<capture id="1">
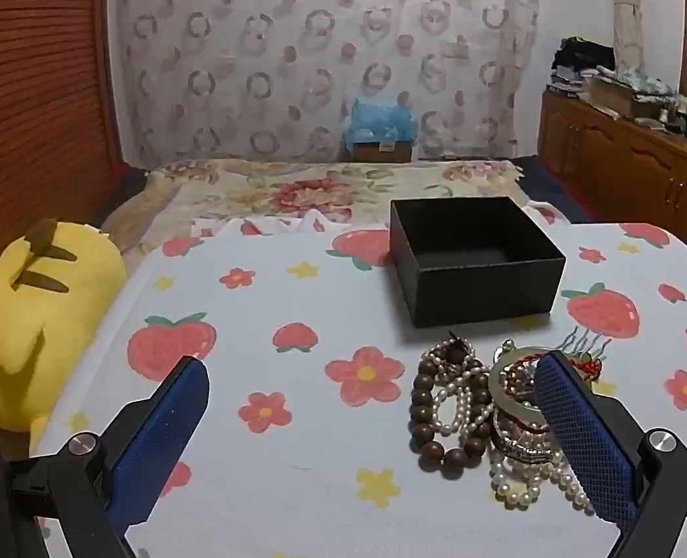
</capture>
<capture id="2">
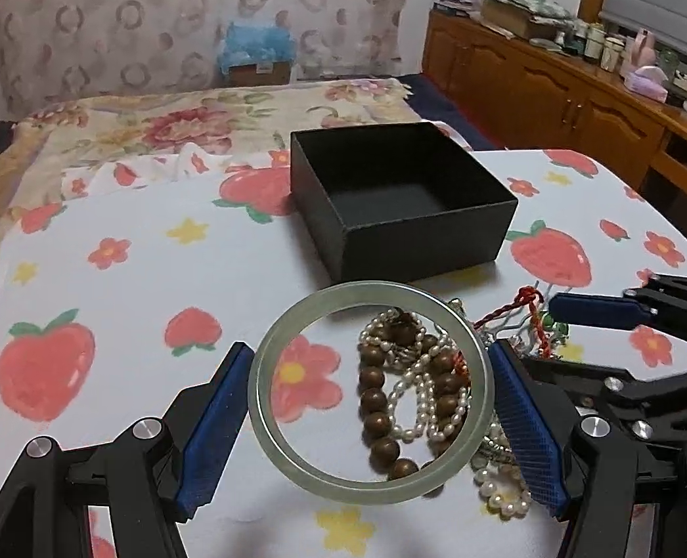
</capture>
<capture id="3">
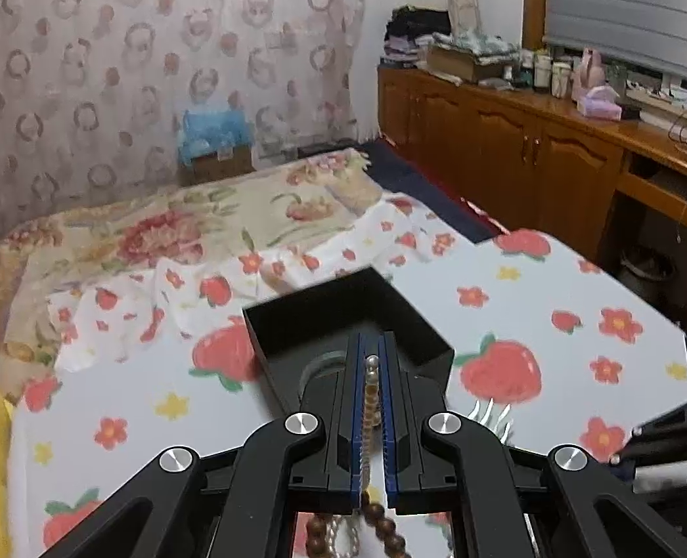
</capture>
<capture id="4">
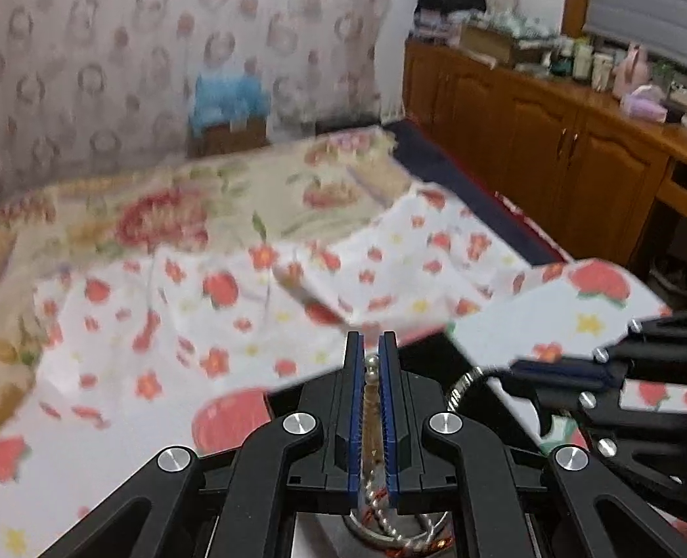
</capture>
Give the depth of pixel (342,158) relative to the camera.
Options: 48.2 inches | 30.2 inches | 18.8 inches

48.2 inches

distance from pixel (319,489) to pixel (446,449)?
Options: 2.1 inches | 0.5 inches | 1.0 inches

1.0 inches

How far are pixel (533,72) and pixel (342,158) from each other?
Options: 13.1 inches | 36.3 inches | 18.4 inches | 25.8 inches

36.3 inches

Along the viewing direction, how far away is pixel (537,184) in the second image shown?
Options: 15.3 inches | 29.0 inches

15.3 inches

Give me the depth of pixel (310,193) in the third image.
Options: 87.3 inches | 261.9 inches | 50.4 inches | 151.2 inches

50.4 inches

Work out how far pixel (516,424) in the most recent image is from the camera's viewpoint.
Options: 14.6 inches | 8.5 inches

8.5 inches

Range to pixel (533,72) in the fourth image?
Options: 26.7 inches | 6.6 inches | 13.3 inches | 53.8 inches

53.8 inches

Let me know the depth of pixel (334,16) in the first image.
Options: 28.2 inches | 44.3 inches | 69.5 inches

69.5 inches

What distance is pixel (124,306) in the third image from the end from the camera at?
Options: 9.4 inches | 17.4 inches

9.4 inches

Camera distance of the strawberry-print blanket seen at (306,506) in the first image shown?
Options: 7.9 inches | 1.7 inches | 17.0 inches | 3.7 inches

7.9 inches

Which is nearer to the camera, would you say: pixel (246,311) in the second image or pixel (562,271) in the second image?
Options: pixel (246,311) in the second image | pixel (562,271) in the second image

pixel (246,311) in the second image

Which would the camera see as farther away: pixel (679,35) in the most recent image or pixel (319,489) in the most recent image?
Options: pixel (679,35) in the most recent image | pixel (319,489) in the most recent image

pixel (679,35) in the most recent image

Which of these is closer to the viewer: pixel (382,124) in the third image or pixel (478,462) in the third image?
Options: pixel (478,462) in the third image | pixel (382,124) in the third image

pixel (478,462) in the third image

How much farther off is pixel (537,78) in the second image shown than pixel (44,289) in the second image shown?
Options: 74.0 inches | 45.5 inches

45.5 inches

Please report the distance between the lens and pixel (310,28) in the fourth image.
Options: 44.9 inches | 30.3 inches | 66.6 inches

66.6 inches

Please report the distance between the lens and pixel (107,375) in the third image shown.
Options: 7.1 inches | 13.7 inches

13.7 inches

